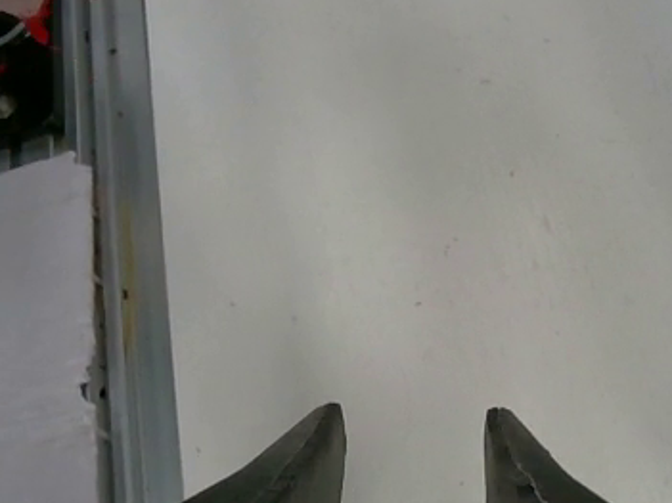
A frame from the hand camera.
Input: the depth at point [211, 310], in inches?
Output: Approximately 16.4 in.
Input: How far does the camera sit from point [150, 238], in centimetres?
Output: 45.8 cm or so.
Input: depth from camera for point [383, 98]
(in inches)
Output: I'd estimate 18.0 in.
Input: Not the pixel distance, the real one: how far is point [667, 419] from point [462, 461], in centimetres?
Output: Close to 9.5 cm.
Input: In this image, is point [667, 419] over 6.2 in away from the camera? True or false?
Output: true
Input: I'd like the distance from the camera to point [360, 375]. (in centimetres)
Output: 37.1 cm or so.
